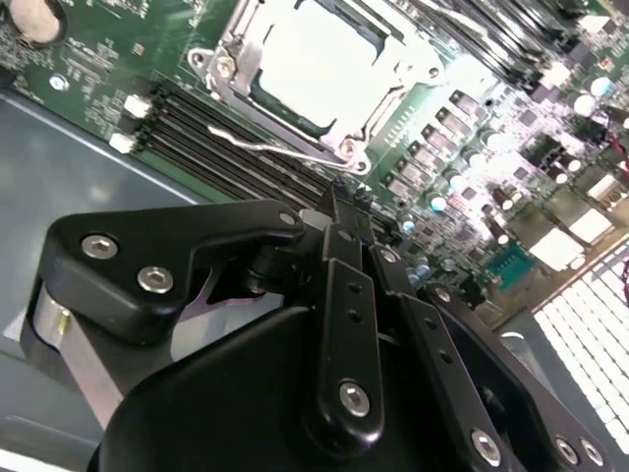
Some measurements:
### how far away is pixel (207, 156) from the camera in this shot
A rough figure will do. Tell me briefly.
Roughly 20 cm from the viewpoint.

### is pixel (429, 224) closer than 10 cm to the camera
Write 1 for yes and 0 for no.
0

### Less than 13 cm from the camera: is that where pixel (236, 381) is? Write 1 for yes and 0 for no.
1

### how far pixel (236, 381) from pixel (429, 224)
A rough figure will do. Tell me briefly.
My estimate is 18 cm.

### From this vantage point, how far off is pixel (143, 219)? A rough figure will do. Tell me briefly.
Roughly 8 cm from the viewpoint.

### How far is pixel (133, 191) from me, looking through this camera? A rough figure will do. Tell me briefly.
Its depth is about 20 cm.

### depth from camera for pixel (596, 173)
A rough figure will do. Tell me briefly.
20 cm, roughly.

